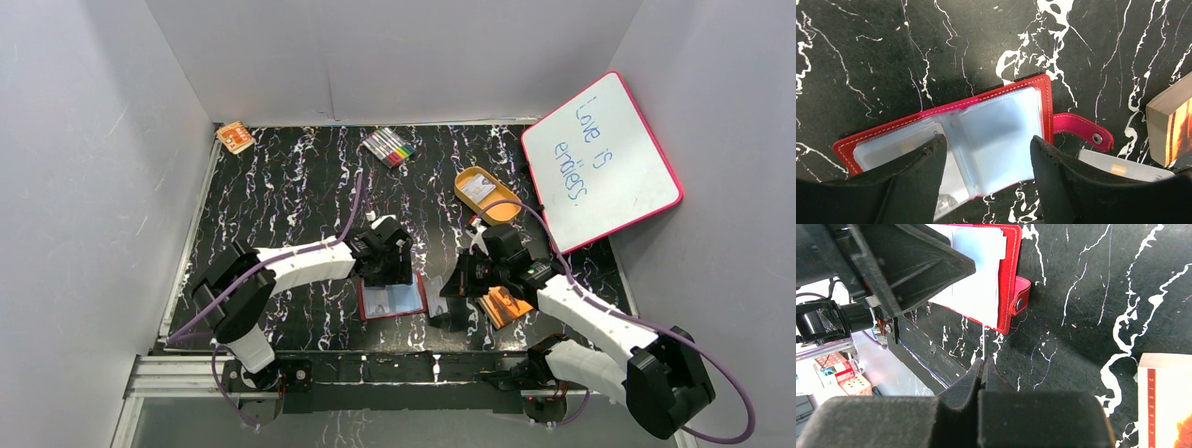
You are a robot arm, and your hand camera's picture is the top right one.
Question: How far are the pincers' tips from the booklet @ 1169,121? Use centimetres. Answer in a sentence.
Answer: Measured at the fingertips, my distance to the booklet @ 1169,121 is 19.1cm.

